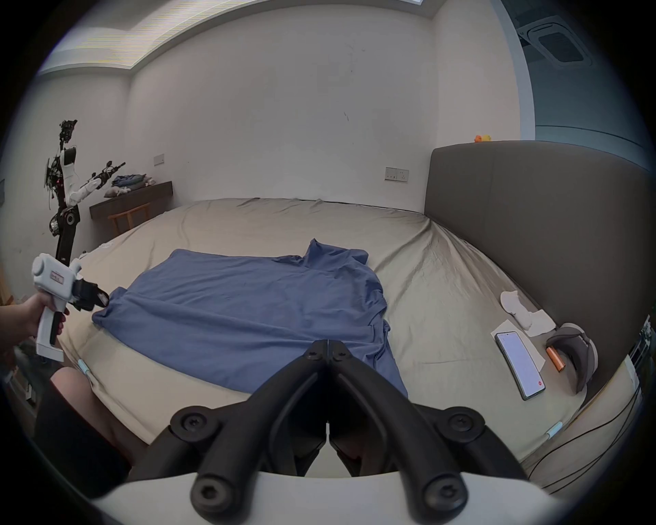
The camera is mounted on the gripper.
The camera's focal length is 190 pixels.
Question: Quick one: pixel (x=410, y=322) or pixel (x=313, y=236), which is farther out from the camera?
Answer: Pixel (x=313, y=236).

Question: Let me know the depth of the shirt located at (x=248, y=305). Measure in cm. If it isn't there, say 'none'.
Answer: 36.9 cm.

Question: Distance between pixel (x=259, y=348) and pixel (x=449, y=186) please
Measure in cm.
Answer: 120.6 cm.

